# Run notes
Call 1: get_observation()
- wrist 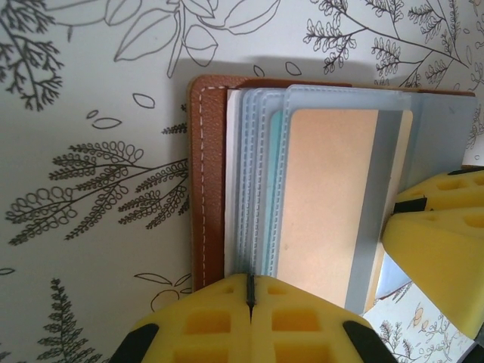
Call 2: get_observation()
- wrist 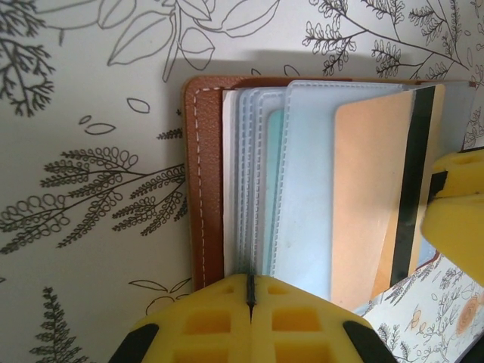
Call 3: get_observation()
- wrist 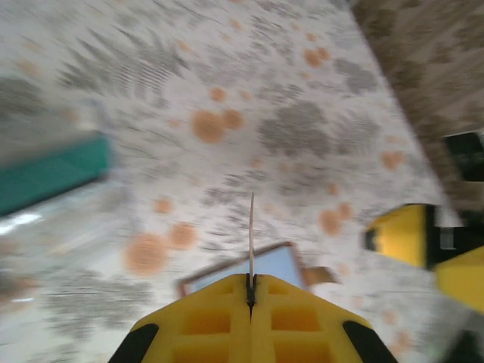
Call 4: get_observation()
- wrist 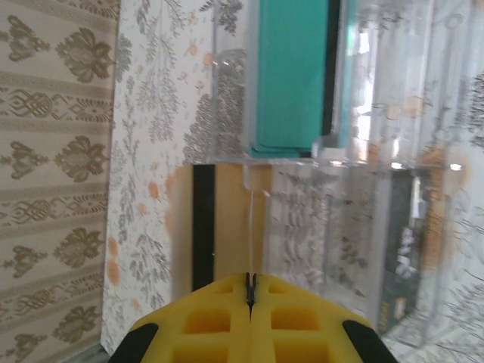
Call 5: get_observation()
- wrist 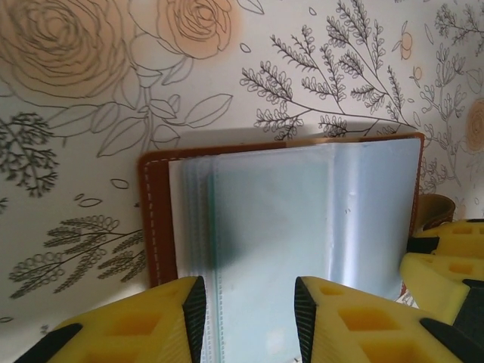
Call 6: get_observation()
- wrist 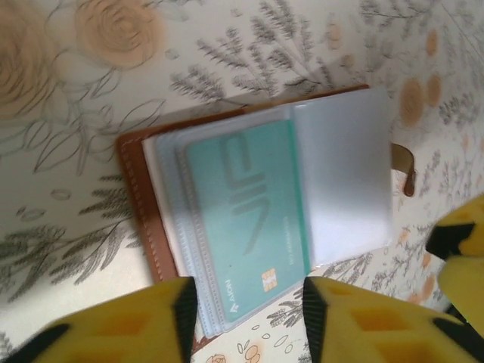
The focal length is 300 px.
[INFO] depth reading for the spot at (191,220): 12.1 centimeters
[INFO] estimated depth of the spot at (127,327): 7.2 centimeters
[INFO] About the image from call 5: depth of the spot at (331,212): 13.2 centimeters
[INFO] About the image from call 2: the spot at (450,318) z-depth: 23.5 centimeters
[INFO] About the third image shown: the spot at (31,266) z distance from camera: 24.3 centimeters
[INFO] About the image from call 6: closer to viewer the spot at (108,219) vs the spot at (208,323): the spot at (108,219)
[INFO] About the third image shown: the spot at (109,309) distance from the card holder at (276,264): 18.2 centimeters
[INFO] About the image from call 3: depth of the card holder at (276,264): 34.9 centimeters
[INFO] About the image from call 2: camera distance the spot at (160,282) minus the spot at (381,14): -2.1 centimeters
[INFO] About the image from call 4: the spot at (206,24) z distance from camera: 28.0 centimeters
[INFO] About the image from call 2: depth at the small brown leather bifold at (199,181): 7.8 centimeters
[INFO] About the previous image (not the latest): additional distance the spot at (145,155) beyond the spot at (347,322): 2.6 centimeters
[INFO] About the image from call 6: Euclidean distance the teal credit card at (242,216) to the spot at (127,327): 7.2 centimeters
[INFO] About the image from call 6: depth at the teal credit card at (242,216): 13.5 centimeters
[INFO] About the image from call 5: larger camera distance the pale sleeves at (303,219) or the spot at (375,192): the spot at (375,192)
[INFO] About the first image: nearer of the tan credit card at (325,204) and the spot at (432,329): the tan credit card at (325,204)
